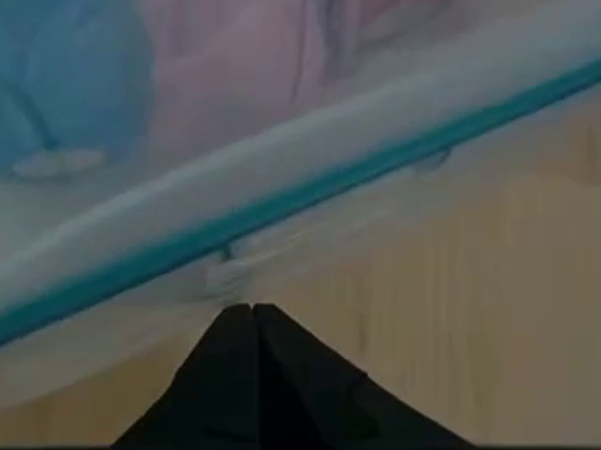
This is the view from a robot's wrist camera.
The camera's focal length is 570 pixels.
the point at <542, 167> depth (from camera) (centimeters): 20.6
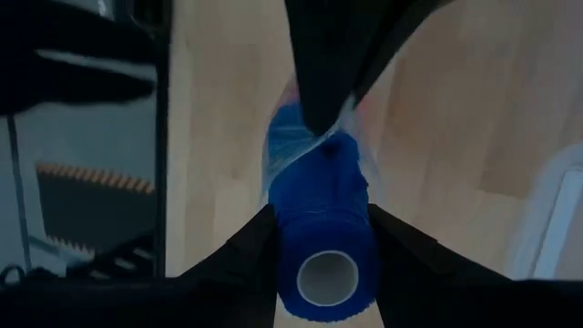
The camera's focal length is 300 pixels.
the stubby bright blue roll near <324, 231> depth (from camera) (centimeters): 8.0
